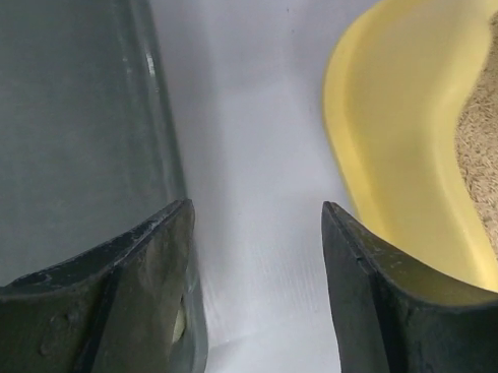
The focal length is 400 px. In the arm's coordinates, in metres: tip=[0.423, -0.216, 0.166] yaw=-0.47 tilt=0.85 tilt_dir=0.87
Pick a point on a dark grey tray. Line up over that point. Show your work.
Dark grey tray: at (64, 157)
Where the gripper would land: (225, 176)
Gap right in the picture ~ -0.113 m
Gap up in the picture ~ 0.018 m
Picture right, in the arm's axes = (cos(yaw), sin(yaw)) = (cos(-0.47), sin(-0.47)) = (0.892, -0.453)
Picture up, in the arm's axes = (-sin(yaw), cos(yaw)) = (0.453, 0.892)
Move = gap right * picture right + gap up * picture up = -0.113 * (0.892, -0.453) + 0.018 * (0.453, 0.892) = (-0.093, 0.067) m
Target = tip + move = (0.423, -0.216) + (-0.093, 0.067) = (0.330, -0.149) m
Distance to move = sqrt((-0.093)**2 + 0.067**2) = 0.115 m
Lined up before moving (within 0.02 m)? 0.115 >= 0.02, so no
